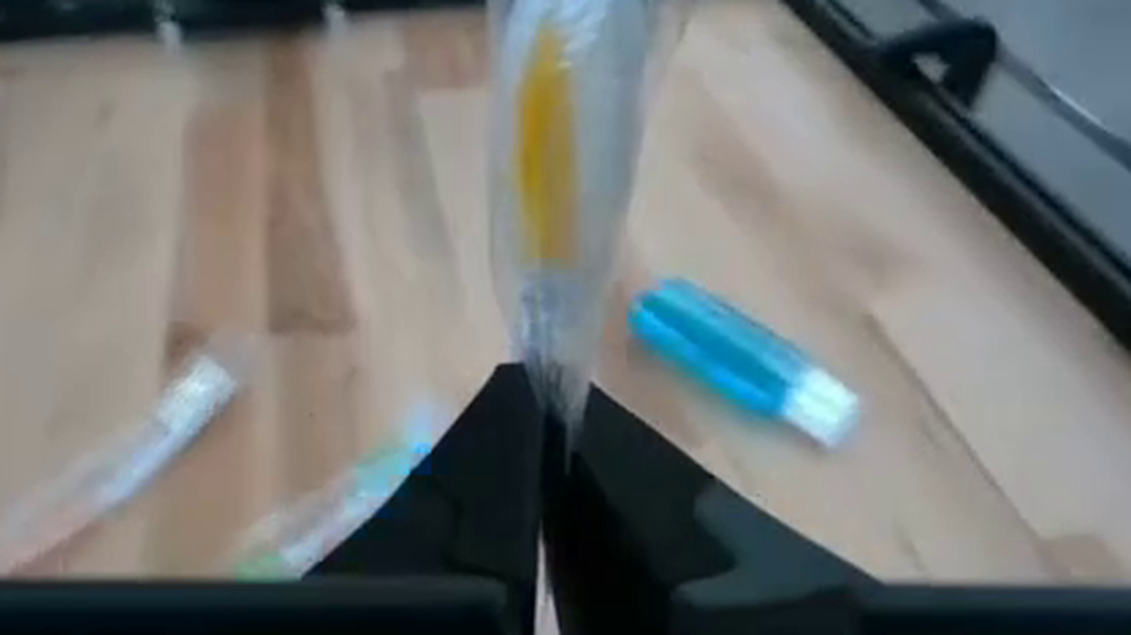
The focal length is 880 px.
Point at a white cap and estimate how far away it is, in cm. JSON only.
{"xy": [823, 413], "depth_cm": 32.6}
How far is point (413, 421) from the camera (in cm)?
34.4
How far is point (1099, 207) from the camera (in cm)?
181.7
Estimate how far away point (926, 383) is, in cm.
35.8
